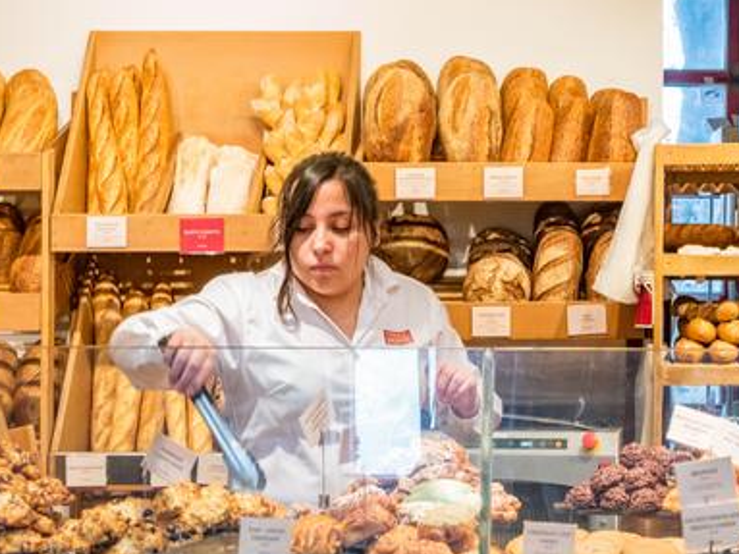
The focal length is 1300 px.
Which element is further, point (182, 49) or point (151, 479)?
point (182, 49)

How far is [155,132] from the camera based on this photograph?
376 cm

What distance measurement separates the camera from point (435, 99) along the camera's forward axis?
3715 mm

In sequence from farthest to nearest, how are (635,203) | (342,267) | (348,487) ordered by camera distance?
(635,203)
(342,267)
(348,487)

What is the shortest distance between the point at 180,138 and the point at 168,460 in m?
1.96

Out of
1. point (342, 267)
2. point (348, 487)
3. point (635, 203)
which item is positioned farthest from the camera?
point (635, 203)

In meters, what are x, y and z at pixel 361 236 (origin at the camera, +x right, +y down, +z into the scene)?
(-0.02, -0.09, 2.82)

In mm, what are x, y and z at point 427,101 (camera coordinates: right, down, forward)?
(162, -492, 3645)

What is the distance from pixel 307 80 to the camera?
3914 mm

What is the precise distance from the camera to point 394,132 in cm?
361

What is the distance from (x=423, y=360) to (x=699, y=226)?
5.89 ft

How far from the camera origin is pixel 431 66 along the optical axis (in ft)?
13.1

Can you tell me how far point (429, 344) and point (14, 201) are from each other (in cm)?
164

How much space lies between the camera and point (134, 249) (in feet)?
11.6

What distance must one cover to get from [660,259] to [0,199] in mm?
2007

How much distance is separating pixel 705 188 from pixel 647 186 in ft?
1.95

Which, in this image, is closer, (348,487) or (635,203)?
(348,487)

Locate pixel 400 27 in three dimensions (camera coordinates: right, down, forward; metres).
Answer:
(0.10, -0.76, 4.01)

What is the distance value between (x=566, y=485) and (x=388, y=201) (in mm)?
1623

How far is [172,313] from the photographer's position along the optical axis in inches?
112

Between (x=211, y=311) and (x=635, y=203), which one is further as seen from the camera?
(x=635, y=203)

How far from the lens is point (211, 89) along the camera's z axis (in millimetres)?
3999

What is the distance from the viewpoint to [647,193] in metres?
3.45
